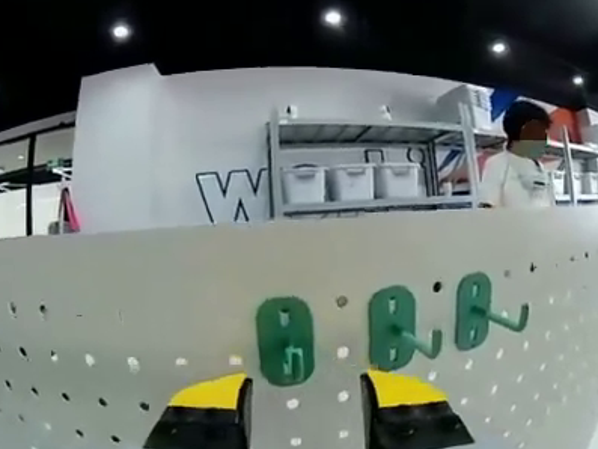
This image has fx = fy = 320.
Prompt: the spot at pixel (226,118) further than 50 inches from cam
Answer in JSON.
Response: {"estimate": true}

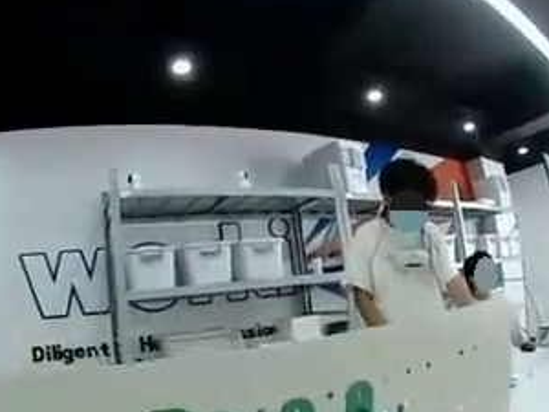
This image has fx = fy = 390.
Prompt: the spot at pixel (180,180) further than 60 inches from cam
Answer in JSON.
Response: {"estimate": true}

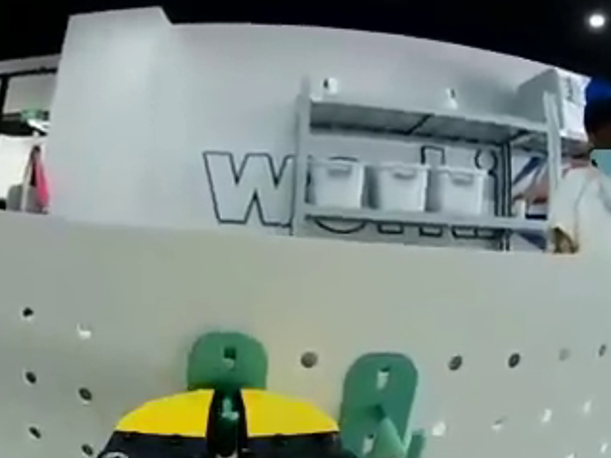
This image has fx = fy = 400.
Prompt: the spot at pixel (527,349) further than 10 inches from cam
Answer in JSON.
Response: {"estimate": false}

